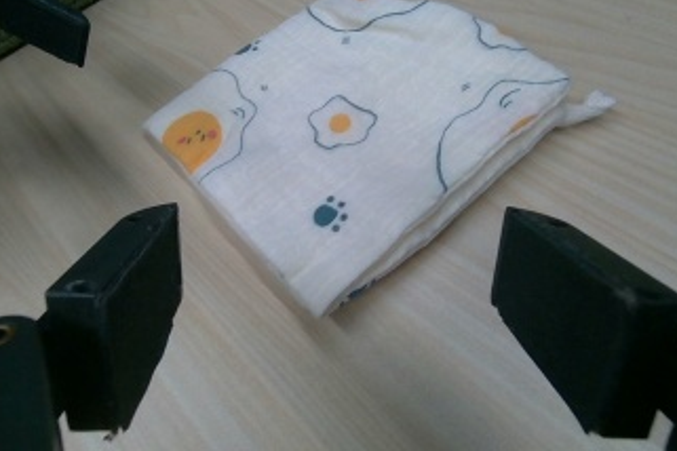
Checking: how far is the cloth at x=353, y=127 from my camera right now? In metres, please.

0.210 metres

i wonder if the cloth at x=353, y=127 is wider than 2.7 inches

yep

